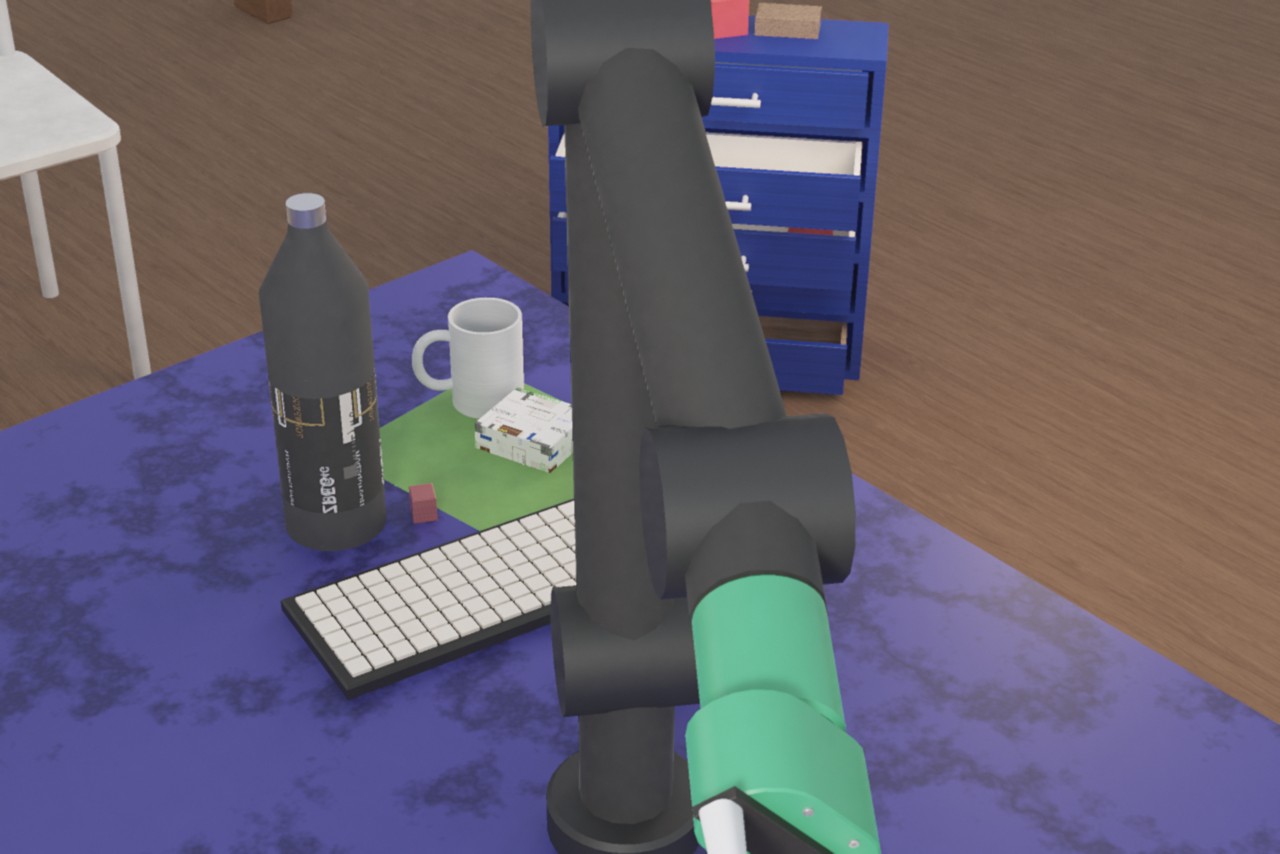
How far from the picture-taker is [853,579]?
1.611 metres

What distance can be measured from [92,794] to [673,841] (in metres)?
0.429

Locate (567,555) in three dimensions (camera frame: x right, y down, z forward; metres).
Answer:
(-0.061, 0.108, 1.607)

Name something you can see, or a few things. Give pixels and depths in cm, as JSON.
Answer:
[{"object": "box", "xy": [527, 430], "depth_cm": 174.4}, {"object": "mug", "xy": [478, 354], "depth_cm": 177.3}]

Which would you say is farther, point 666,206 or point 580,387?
point 580,387

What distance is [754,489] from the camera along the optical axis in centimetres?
91.8

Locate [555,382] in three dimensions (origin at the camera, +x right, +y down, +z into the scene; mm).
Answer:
(-83, -44, 1869)

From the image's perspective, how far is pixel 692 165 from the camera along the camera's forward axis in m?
1.016

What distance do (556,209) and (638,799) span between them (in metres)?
1.745

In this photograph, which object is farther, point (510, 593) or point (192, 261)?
point (192, 261)

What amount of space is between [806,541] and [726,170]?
2.009 meters

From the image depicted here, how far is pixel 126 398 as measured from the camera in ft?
6.030

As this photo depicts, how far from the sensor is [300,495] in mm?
1611

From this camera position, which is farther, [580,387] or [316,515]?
[316,515]

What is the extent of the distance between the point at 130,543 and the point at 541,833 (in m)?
0.502

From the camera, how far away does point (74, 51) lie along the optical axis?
437.9cm

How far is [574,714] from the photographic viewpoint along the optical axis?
125.9 cm

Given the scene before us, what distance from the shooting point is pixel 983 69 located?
434.0cm
